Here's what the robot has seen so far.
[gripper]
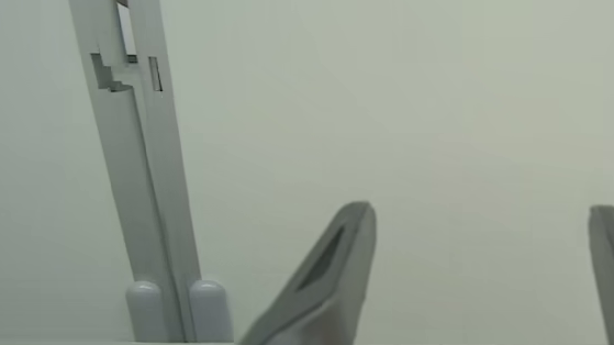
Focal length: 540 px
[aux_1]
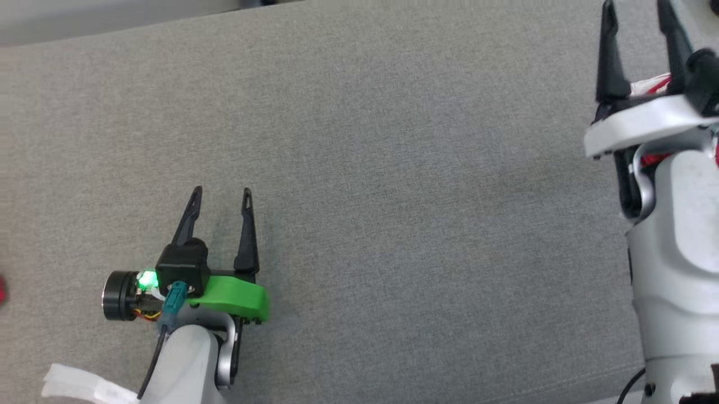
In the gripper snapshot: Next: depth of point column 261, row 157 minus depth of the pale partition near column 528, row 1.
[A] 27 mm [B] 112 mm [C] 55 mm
[B]
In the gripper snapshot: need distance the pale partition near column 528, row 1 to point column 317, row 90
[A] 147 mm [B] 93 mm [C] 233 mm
[C]
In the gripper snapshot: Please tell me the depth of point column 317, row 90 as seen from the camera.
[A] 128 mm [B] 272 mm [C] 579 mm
[C]
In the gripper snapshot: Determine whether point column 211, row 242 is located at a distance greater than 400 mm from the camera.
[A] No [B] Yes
[B]
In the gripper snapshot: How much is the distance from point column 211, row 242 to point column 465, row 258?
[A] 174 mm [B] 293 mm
[B]
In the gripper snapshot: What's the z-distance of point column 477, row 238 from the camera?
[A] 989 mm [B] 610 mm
[B]
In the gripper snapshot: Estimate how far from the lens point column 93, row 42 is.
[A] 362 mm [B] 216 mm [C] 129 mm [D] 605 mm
[D]
